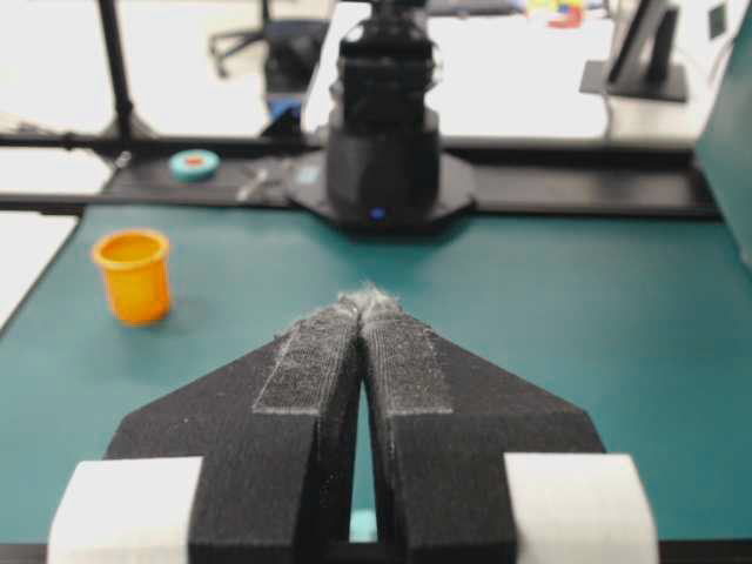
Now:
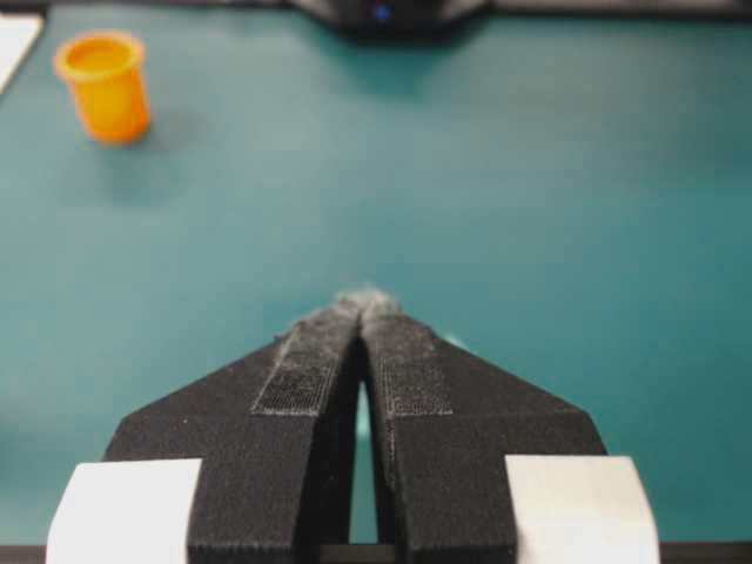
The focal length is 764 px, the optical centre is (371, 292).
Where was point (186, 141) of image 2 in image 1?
[202, 322]
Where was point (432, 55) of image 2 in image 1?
[422, 249]
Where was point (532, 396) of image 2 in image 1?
on the gripper
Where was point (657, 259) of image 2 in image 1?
[629, 426]
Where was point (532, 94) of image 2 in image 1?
[512, 282]
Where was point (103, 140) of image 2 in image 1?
[128, 321]
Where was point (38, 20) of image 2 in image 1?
[74, 218]
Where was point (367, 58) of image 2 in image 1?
[364, 251]
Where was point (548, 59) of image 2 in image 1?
[525, 252]
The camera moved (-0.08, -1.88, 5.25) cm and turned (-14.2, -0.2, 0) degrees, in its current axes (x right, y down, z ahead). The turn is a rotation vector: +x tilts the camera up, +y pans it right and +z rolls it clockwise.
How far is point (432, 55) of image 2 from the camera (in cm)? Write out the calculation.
Match in image 1: (422, 249)
Lens distortion: small
Without the rotation = (422, 249) rotated by (14.2, 0.2, 0) degrees = (427, 52)
Shift in x = 427 − 432 = -5 px, too small to triangulate
Estimated depth ≈ 66.1 cm
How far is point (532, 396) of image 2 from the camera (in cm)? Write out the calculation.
Match in image 1: it moves with the camera, so can't triangulate
Estimated depth ≈ 9.8 cm
